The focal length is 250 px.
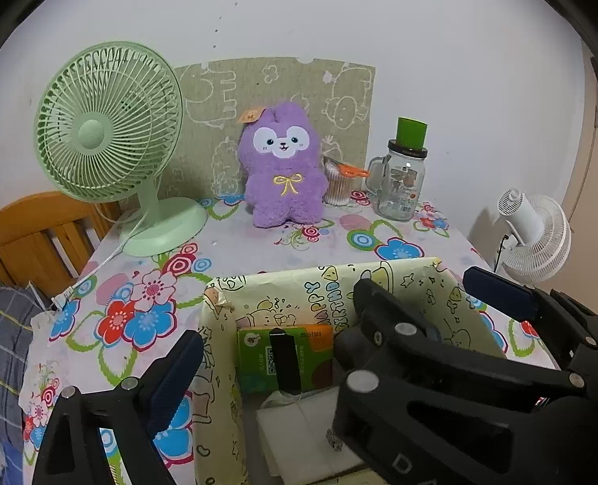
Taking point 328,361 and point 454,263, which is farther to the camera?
point 454,263

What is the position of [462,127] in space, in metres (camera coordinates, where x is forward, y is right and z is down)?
(0.464, 0.407, -0.299)

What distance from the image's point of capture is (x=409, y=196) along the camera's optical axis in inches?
15.44

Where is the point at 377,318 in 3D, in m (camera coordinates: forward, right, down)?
(0.080, 0.028, 0.026)

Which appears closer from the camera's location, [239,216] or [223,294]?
[223,294]

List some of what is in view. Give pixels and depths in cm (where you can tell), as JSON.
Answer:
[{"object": "wooden chair", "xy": [32, 230]}, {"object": "white fan", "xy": [534, 233]}, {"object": "pale yellow cartoon-print box", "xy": [322, 282], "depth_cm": 17.6}, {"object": "green tissue pack", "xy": [253, 362], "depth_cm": 16.3}, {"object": "purple plush toy", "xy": [281, 174], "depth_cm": 36.4}, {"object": "green desk fan", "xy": [108, 139], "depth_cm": 19.3}]

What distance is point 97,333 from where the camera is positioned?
0.211m

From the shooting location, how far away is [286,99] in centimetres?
40.4

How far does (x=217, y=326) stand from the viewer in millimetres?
148

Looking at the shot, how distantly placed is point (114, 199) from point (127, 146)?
8.9cm

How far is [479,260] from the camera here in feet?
1.133

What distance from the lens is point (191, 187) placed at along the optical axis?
1.551ft

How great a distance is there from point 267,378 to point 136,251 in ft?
0.995

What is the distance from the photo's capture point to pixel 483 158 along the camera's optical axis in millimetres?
517

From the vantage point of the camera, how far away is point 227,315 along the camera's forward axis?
0.547 ft

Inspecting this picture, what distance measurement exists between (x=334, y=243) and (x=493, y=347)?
10.66 inches

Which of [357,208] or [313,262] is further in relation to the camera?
[357,208]

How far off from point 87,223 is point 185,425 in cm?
55.6
